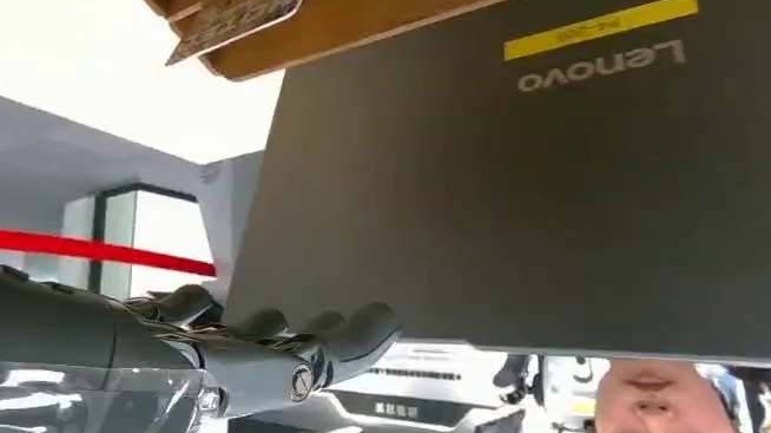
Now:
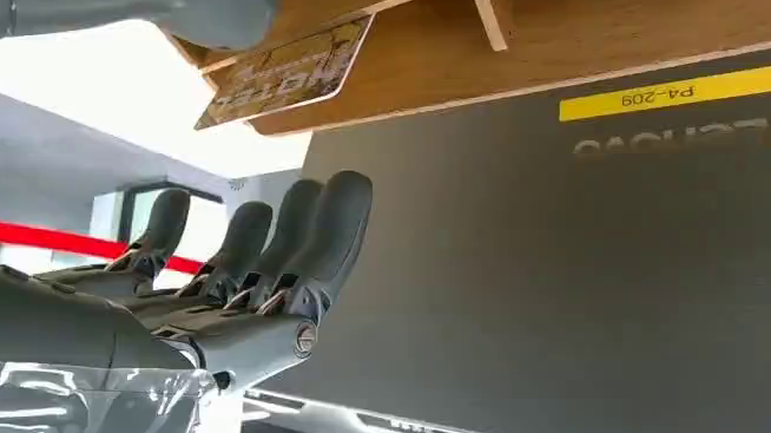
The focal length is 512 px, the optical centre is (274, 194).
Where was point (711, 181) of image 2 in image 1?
[637, 97]
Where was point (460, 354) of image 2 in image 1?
[425, 275]
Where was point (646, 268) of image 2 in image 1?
[585, 179]
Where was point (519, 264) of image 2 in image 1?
[474, 189]
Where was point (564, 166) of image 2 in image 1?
[510, 99]
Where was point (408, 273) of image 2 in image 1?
[375, 209]
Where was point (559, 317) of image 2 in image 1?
[512, 231]
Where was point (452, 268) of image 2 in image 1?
[414, 200]
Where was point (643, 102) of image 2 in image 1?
[576, 36]
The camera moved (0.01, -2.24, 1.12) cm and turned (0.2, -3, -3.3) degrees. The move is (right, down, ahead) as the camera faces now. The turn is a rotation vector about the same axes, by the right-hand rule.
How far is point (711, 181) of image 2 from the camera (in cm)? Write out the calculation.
Same point in image 1: (637, 97)
Lens distortion: small
With the camera's turn undone = (637, 97) rotated by (-0.2, 3, 3.3) degrees = (684, 118)
Shift in y = 118 - 181 = -63 px
Pixels from centre = 118 - 194 = -76 px
Depth = (focal length · move down - pixels from centre · move ahead) / shift = (512 · (-2.24) - (-76) · 1.12) / (-63) = (-1146.88 - (-85.12)) / (-63) = -1061.76 / (-63) = 16.9 cm
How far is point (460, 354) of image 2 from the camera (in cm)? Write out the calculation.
Same point in image 1: (425, 275)
Lens distortion: small
With the camera's turn undone = (425, 275) rotated by (-0.2, 3, 3.3) degrees = (450, 288)
Shift in y = 288 - 354 = -66 px
Pixels from centre = 288 - 194 = 94 px
Depth = (focal length · move down - pixels from centre · move ahead) / shift = (512 · (-2.24) - 94 · 1.12) / (-66) = (-1146.88 - 105.28) / (-66) = -1252.16 / (-66) = 19.0 cm
